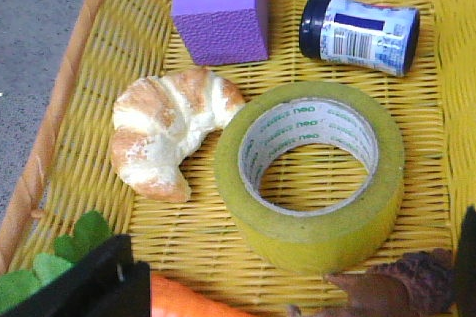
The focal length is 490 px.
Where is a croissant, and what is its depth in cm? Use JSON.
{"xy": [166, 144], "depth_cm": 32.4}
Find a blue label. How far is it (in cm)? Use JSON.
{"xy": [361, 34], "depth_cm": 33.2}
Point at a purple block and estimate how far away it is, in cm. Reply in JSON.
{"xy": [219, 6], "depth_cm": 33.6}
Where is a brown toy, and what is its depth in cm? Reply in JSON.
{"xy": [381, 313], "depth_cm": 24.2}
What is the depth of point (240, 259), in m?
0.309
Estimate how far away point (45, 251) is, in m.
0.288
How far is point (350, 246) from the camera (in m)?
0.268
